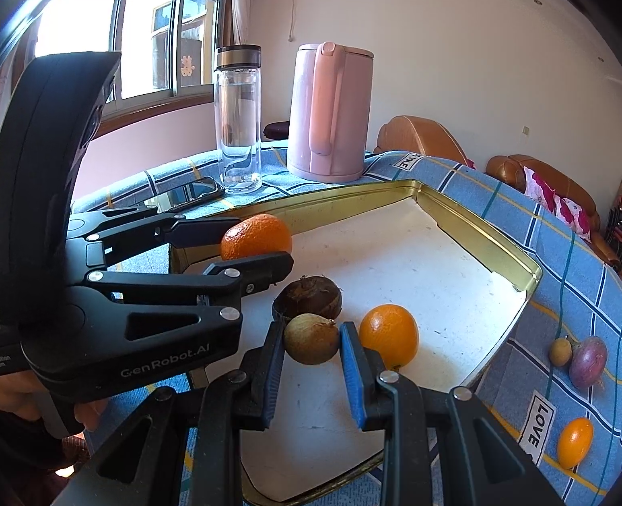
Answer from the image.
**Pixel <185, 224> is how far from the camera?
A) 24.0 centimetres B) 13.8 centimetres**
B

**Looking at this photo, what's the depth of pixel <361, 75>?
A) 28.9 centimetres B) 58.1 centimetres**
A

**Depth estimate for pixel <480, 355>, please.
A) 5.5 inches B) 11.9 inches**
A

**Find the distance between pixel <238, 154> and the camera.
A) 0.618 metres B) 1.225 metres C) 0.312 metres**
C

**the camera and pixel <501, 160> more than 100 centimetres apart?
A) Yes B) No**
A

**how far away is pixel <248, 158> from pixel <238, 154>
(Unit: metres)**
0.017 metres

